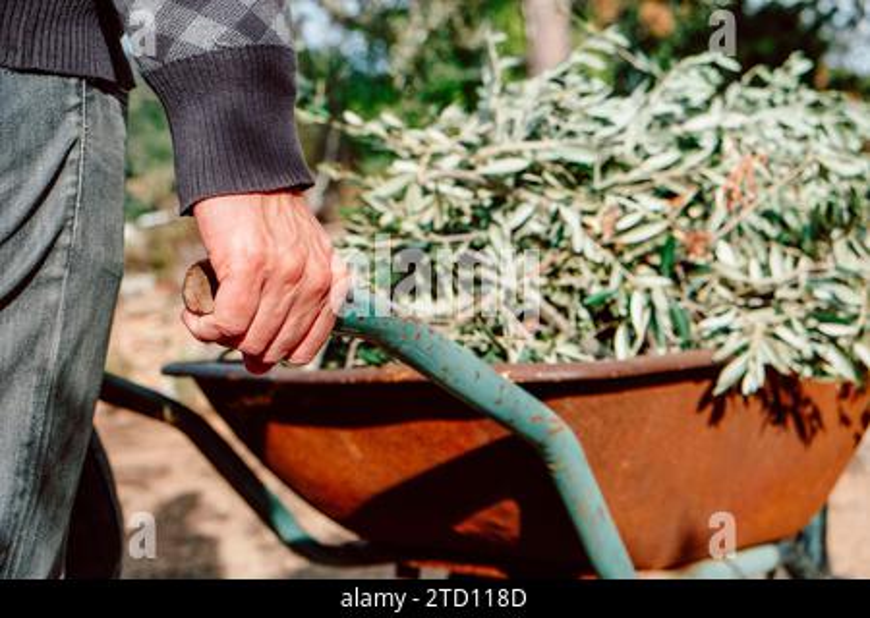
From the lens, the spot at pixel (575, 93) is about 133.7 cm away.
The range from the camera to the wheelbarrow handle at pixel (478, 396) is 103.6 cm.
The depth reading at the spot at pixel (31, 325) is 85.3 cm.
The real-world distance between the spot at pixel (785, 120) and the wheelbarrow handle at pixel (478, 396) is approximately 50.1 cm.
